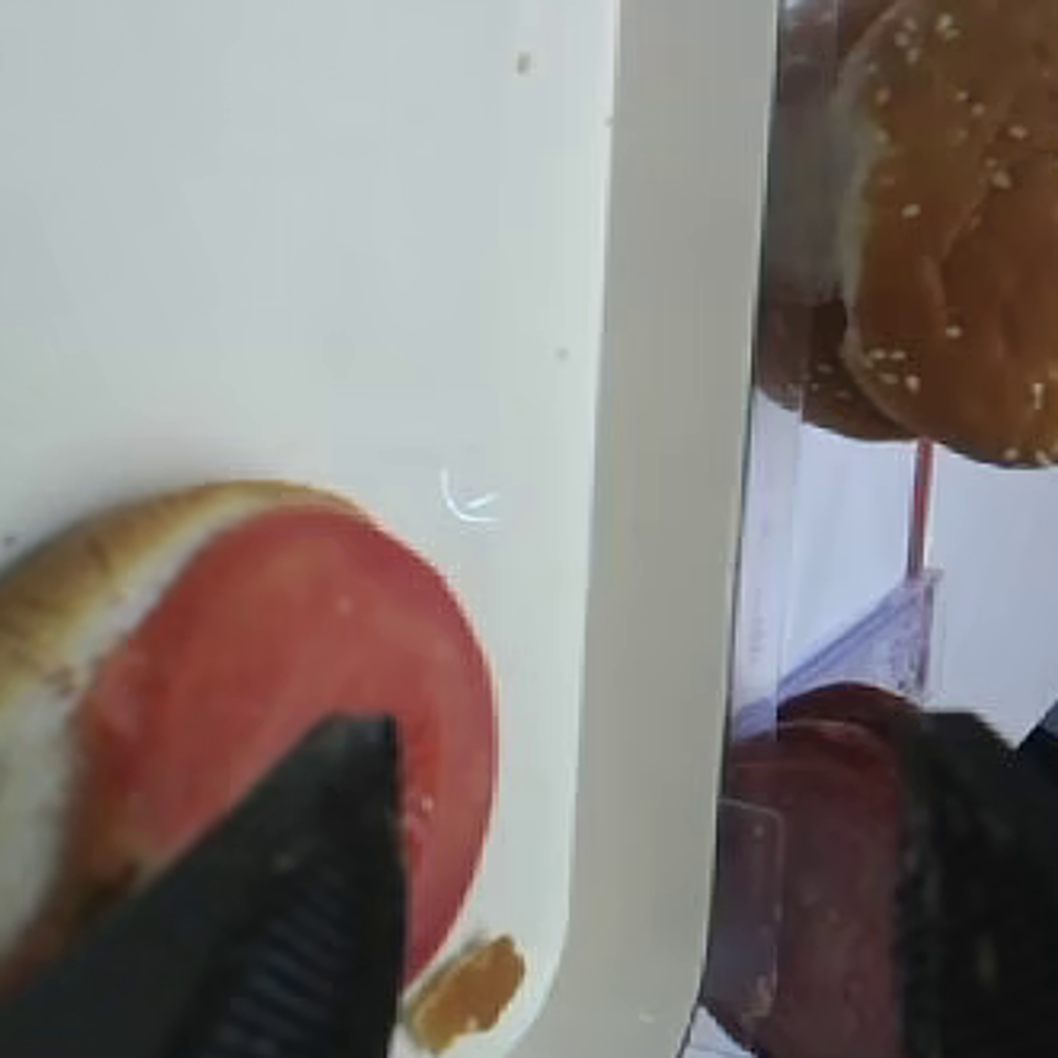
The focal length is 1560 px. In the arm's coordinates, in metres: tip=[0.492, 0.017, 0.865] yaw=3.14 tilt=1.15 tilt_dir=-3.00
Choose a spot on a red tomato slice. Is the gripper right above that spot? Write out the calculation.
Red tomato slice: at (302, 618)
Where the gripper would land: (33, 697)
Offset right in the picture ≈ 0.027 m
Offset up in the picture ≈ 0.000 m
Picture right, in the arm's axes = (cos(yaw), sin(yaw)) = (cos(3.14), sin(3.14)) = (-1.000, 0.002)
Picture up, in the arm's axes = (-sin(yaw), cos(yaw)) = (-0.002, -1.000)
Move = offset right × picture right + offset up × picture up = 0.027 × (-1.000, 0.002) + 0.000 × (-0.002, -1.000) = (-0.027, 0.000) m
Target = tip + move = (0.492, 0.017) + (-0.027, 0.000) = (0.465, 0.017) m
Length of the move = √((-0.027)² + 0.000²) = 0.027 m
Lined up (within 0.02 m)? 0.027 ≥ 0.02, so no
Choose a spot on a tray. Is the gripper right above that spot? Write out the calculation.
Tray: at (110, 135)
Where the gripper would land: (33, 697)
Offset right in the picture ≈ 0.026 m
Offset up in the picture ≈ 0.050 m
Picture right, in the arm's axes = (cos(yaw), sin(yaw)) = (cos(3.14), sin(3.14)) = (-1.000, 0.002)
Picture up, in the arm's axes = (-sin(yaw), cos(yaw)) = (-0.002, -1.000)
Move = offset right × picture right + offset up × picture up = 0.026 × (-1.000, 0.002) + 0.050 × (-0.002, -1.000) = (-0.026, -0.050) m
Target = tip + move = (0.492, 0.017) + (-0.026, -0.050) = (0.466, -0.033) m
Length of the move = √((-0.026)² + (-0.050)²) = 0.056 m
Lined up (within 0.02 m)? 0.056 ≥ 0.02, so no
